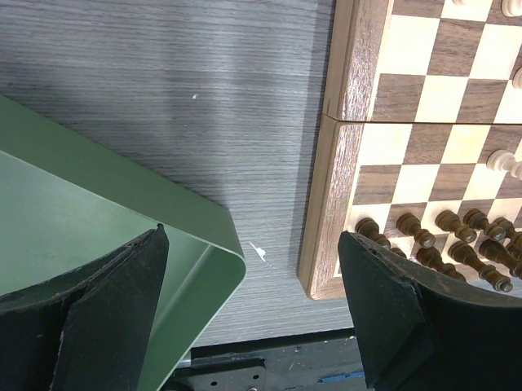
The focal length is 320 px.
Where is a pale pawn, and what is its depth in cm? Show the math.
Location: (502, 160)
Opposite edges: (503, 171), (509, 152)
Span in pixels = sqrt((509 - 503)**2 + (171 - 152)**2) = 20 px
Actual span ~ 1.4 cm
Depth = focal length * actual span / span in pixels = 320 * 1.4 / 20 = 22.4 cm
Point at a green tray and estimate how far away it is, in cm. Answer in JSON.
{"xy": [80, 199], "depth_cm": 20.4}
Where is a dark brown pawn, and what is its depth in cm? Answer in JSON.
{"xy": [475, 219], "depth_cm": 24.1}
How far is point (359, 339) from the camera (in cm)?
12.1
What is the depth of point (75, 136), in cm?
17.7
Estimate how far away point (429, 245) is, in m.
0.216
